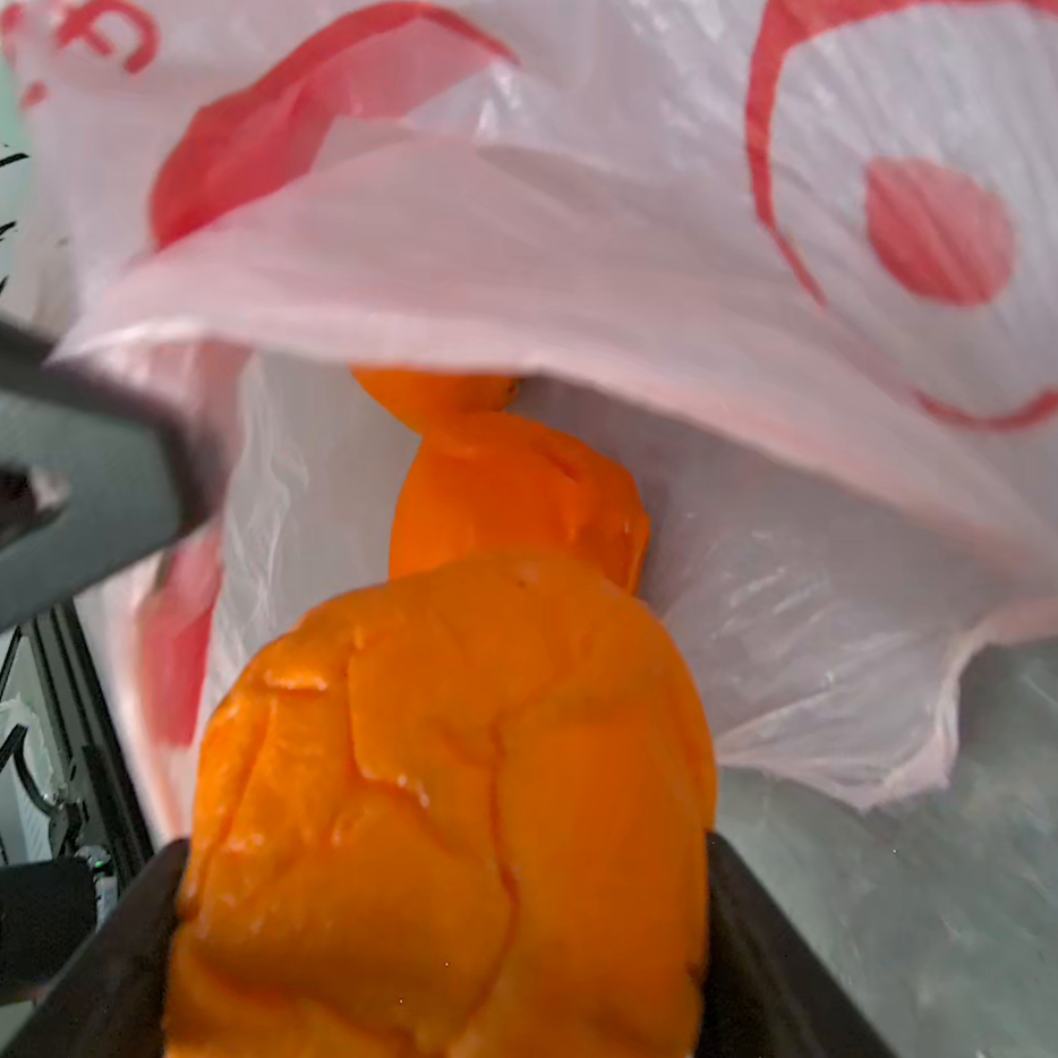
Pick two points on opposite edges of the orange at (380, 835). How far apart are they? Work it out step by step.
Physical span ≈ 5.3 cm
Edge pixels: (193, 835), (705, 835)
Apparent span = 705 - 193 = 512 px
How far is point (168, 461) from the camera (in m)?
0.092
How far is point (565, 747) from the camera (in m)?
0.078
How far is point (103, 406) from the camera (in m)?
0.091
